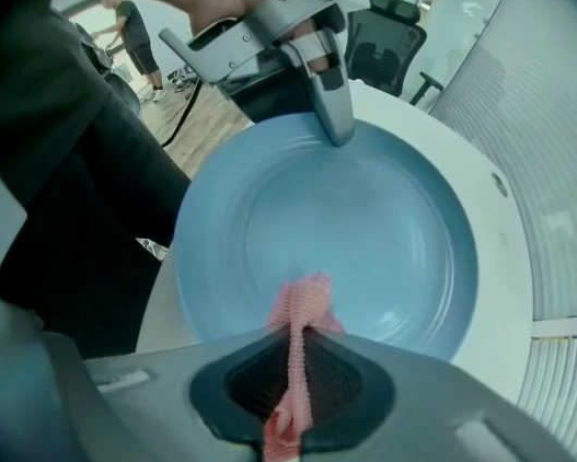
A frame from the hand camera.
Distance of pixel (x=180, y=108) relative to pixel (x=336, y=232)? Report lengths in centimeters. Answer in a sentence.
Going straight from pixel (x=336, y=232) to pixel (x=180, y=108) covers 210.6 cm.
Compare pixel (x=175, y=151) with pixel (x=286, y=215): which one is closer to the camera? Answer in a sentence.
Between pixel (x=175, y=151) and pixel (x=286, y=215), the one more in the foreground is pixel (x=286, y=215).
How far is pixel (x=244, y=163) located from pixel (x=175, y=151)? Report lengths in centimeters. Tell me briefly.
Straight-line distance, pixel (x=244, y=163) to pixel (x=175, y=151): 148.7 cm.
Need depth of pixel (x=244, y=163) from the camera. Report lengths in centimeters. Answer in a sentence.
The camera depth at pixel (x=244, y=163) is 13.7 cm.
From this vantage point, how far off is pixel (x=336, y=232)? Report lengths in centimeters. Answer in a sentence.
The depth of pixel (x=336, y=232) is 14.7 cm.
Depth estimate for pixel (x=362, y=192), please. Report lengths in centimeters. Answer in a sentence.
From the lens, pixel (x=362, y=192) is about 15.5 cm away.
Quick sanity check: pixel (x=185, y=239) more than 20 cm out from the camera? (Y/N)
N
